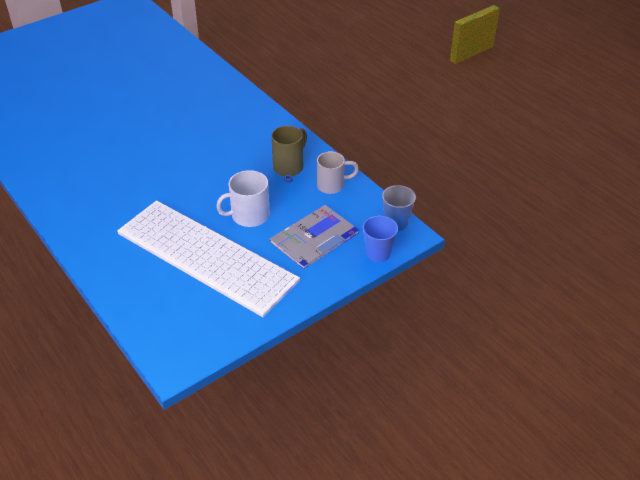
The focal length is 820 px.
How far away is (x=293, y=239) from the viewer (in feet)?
6.172

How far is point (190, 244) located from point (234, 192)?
6.12 inches

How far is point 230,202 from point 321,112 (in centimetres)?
181.8

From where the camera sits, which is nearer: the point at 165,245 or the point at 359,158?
the point at 165,245

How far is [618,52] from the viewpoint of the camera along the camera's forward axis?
13.186ft

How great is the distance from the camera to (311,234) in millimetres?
1893

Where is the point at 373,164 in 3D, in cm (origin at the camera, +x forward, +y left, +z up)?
(340.1, -22.3, 31.5)

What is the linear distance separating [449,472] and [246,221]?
103.0 centimetres

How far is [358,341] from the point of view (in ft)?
8.980

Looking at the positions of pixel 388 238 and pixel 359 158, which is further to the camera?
pixel 359 158

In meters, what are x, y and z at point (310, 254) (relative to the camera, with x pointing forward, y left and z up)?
(1.847, 0.022, -0.033)

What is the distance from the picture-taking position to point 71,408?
2548mm

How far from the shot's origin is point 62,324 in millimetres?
2788

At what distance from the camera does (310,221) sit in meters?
1.924

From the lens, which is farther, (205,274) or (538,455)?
(538,455)

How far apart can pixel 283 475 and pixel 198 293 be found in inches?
33.46

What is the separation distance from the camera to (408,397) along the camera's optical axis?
8.458ft

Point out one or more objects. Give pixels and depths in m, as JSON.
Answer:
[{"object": "book", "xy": [314, 236], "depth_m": 1.888}, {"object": "keyboard", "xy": [210, 258], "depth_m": 1.828}]
